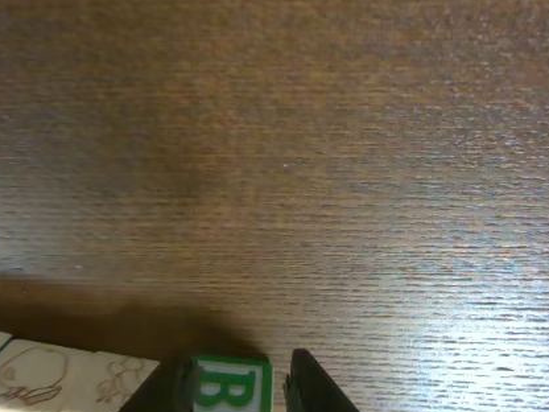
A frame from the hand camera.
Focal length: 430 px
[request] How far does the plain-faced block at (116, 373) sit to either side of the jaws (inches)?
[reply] Roughly 1.5 inches to the left.
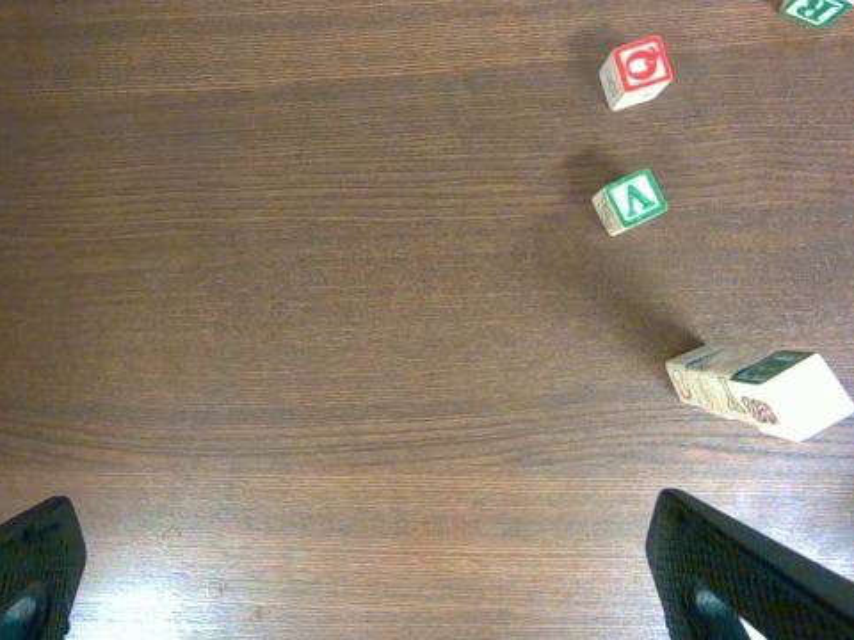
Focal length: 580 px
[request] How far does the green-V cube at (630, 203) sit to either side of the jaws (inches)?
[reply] Roughly 6.4 inches to the right.
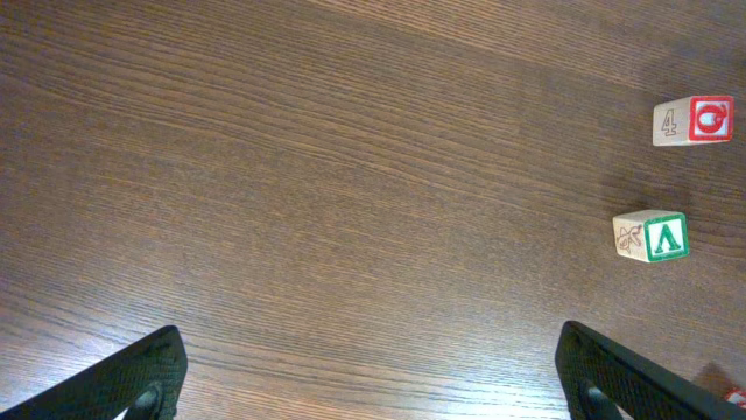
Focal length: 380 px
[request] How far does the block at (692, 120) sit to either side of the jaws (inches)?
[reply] Roughly 8.3 inches to the right.
